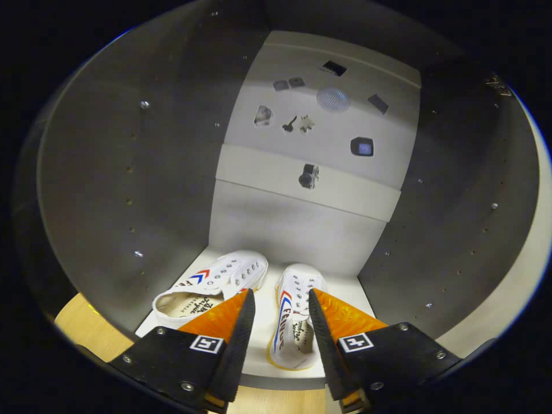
### What distance separates pixel (x=421, y=194) from the camera, in centimetres? Round it.
Approximately 24 cm

### What distance separates pixel (x=163, y=237) from the camera, in centimetres? Round it.
Approximately 20 cm

### What distance separates pixel (x=348, y=203) from the camera, in centimetres? Round it.
Approximately 32 cm

### What distance separates pixel (x=233, y=198) from the camera, in centimetres? Round it.
Approximately 33 cm

